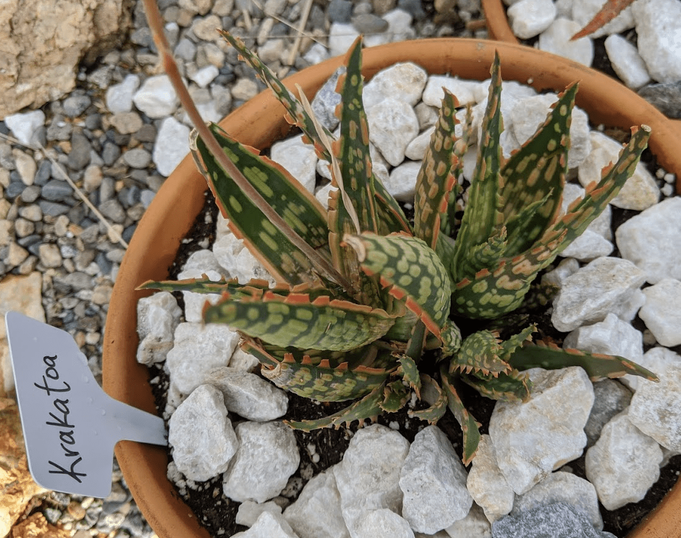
(1) What's the minimum gripper opening that fits around the white quartz rock at pixel (541, 426)?
Options: 34 mm | 23 mm | 15 mm
Solution: 34 mm
(2) What's the z-distance of the variegated aloe leaf at pixel (310, 130) from the camera?
Options: 134 mm | 65 mm | 279 mm
Solution: 279 mm
(3) Looking at this photo, what's the depth of the plant label stake?
Options: 306 mm | 799 mm | 1292 mm | 494 mm
Solution: 306 mm
